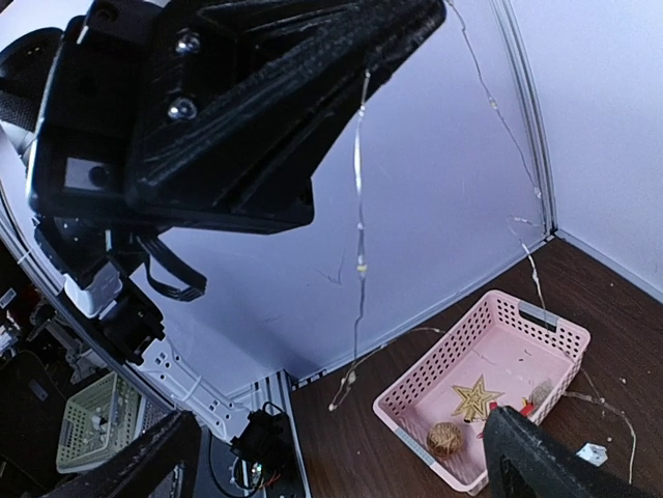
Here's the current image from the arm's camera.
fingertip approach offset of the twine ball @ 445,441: 22.1 centimetres
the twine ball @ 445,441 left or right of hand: right
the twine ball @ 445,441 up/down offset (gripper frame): 33.7 centimetres down
